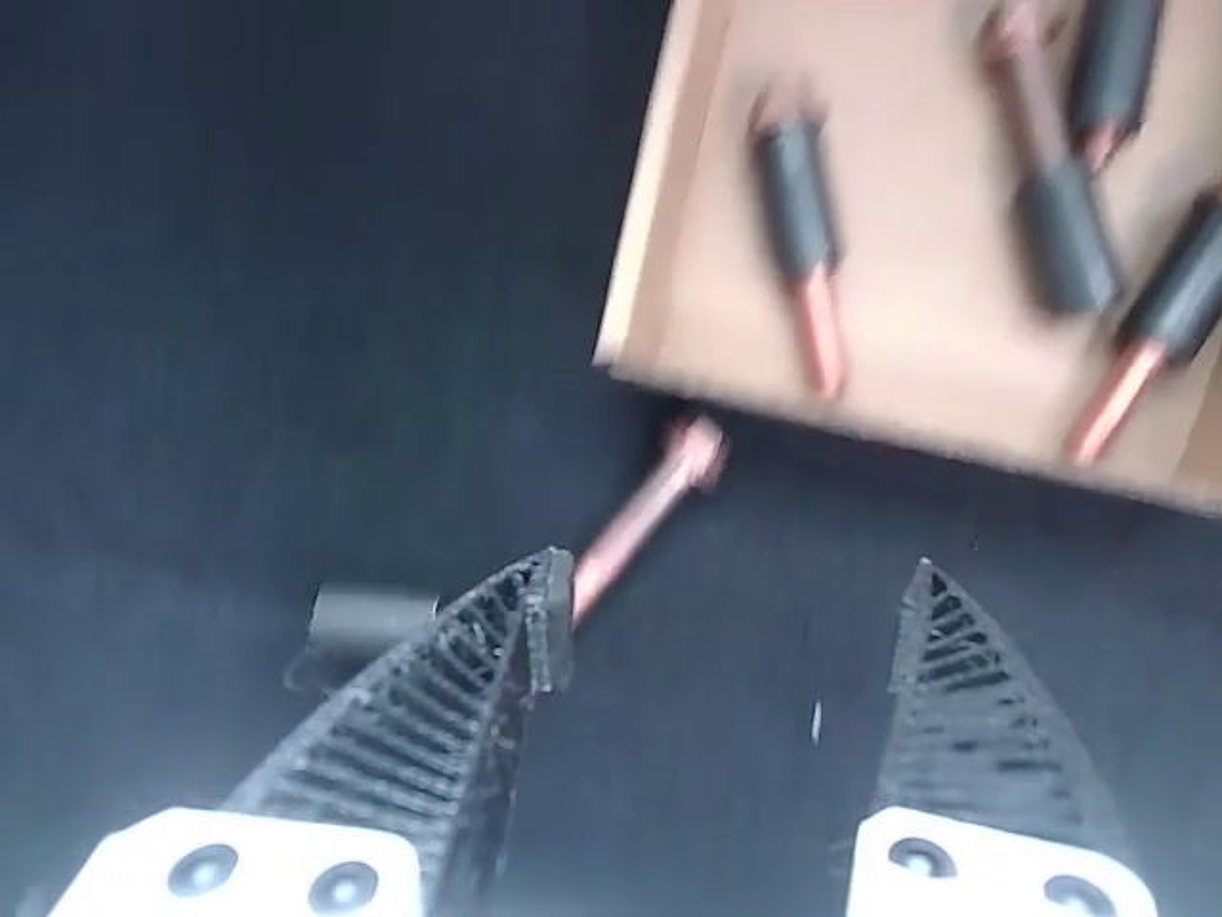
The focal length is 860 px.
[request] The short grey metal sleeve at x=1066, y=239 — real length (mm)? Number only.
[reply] 33
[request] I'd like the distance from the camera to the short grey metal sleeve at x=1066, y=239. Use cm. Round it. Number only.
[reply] 20
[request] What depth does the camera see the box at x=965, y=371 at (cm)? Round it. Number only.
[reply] 21
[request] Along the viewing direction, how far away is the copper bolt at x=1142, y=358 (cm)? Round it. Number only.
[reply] 20
